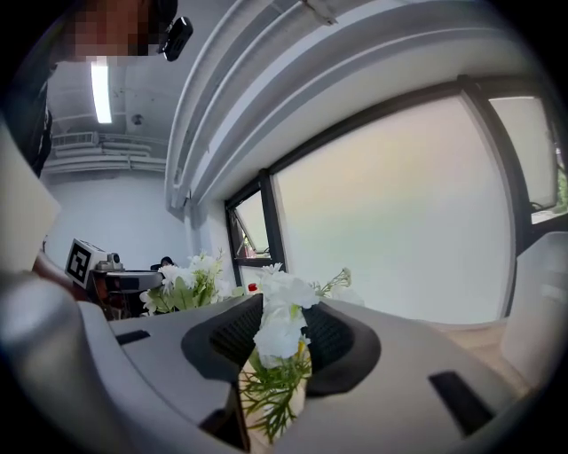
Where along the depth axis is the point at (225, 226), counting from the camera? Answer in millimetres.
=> It's about 1675 mm away.
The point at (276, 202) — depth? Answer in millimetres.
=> About 1146 mm.
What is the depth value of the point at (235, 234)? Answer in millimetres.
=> It's 1696 mm away.
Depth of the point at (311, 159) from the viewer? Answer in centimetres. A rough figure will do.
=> Roughly 89 cm from the viewpoint.
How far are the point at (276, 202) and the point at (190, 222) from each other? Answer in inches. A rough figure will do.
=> Looks like 63 in.
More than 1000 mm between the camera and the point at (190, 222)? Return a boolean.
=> true
